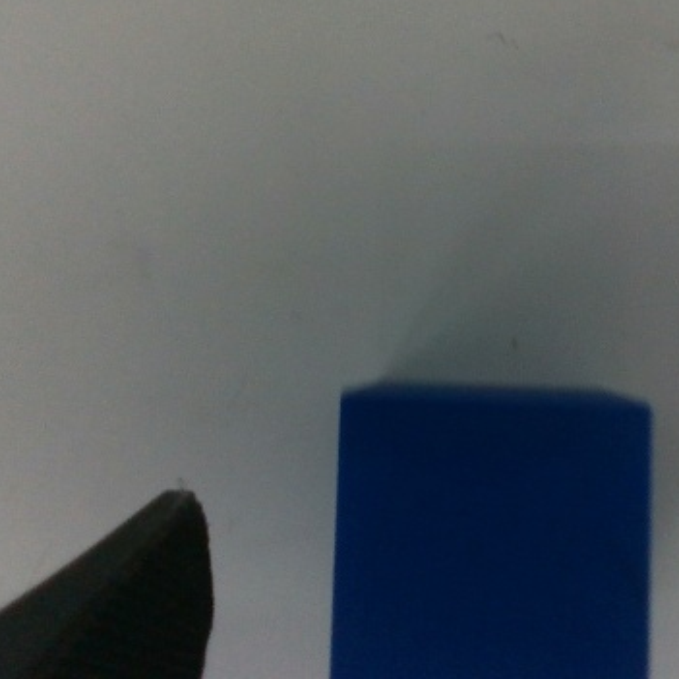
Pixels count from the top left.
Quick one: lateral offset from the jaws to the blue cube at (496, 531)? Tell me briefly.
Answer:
0.5 centimeters to the right, roughly.
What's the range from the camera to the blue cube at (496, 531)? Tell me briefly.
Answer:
Somewhere near 13.3 centimeters.
